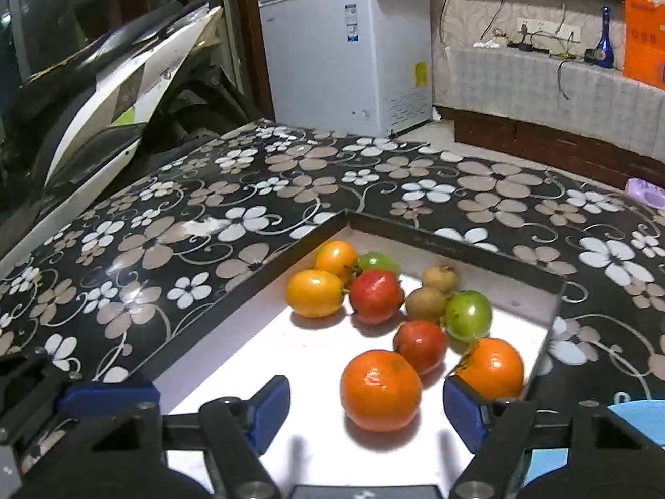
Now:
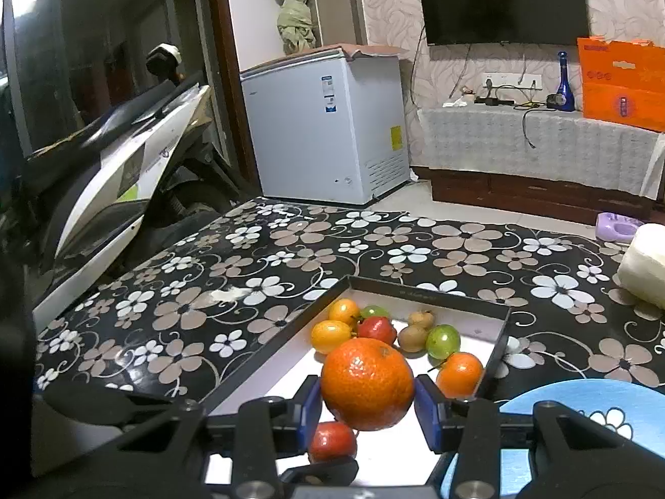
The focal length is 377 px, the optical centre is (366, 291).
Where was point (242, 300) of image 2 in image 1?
[217, 235]
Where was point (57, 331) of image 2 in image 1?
[21, 269]
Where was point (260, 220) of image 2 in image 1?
[257, 143]
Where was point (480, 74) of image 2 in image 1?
[515, 18]
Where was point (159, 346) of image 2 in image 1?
[113, 289]
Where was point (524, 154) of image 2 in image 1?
[555, 105]
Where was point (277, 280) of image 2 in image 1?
[262, 211]
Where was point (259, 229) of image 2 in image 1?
[254, 153]
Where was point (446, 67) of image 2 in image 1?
[479, 7]
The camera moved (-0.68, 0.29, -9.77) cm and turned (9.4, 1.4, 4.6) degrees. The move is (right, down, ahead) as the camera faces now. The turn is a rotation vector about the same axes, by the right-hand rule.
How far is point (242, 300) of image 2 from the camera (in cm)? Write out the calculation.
In image 1: (217, 235)
Lens distortion: too large to triangulate
Estimated depth ≈ 46.2 cm
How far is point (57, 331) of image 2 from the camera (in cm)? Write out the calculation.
In image 1: (21, 269)
Lens distortion: too large to triangulate
Estimated depth ≈ 45.5 cm
